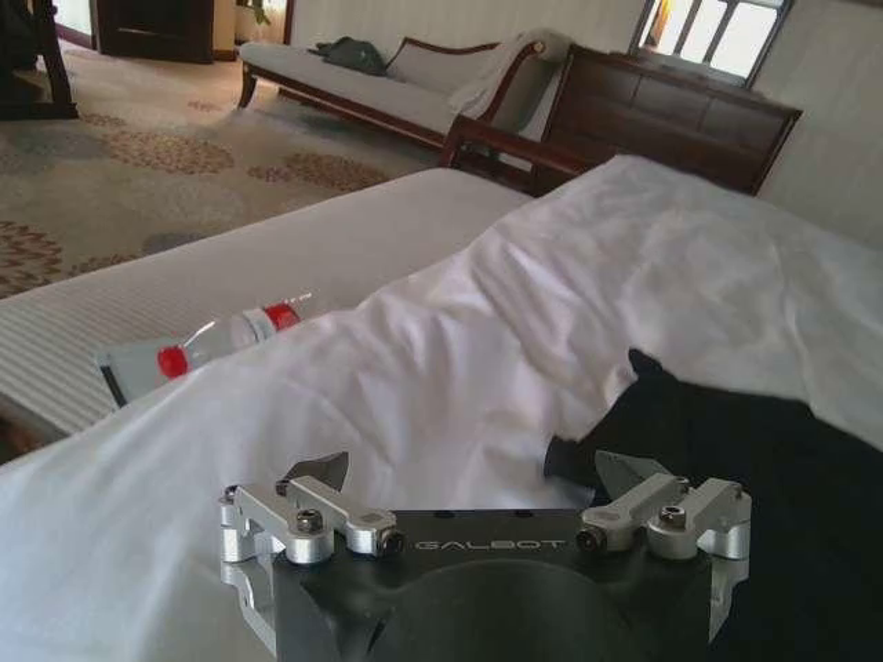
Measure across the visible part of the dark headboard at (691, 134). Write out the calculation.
Actual size ≈ 110.2 cm
Edge pixels: (557, 94), (774, 159)
Apparent size = √((774 - 557)² + (159 - 94)²) = 227 px
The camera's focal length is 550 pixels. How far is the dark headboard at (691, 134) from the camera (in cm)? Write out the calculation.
Depth = focal length · actual size / apparent size = 550 · 110.2 / 227 = 267.0 cm
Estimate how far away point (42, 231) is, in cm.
159.1
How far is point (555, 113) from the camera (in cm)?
288.7
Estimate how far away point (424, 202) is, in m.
1.309
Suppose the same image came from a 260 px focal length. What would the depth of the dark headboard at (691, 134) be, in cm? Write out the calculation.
Depth = focal length · actual size / apparent size = 260 · 110.2 / 227 = 126.2 cm
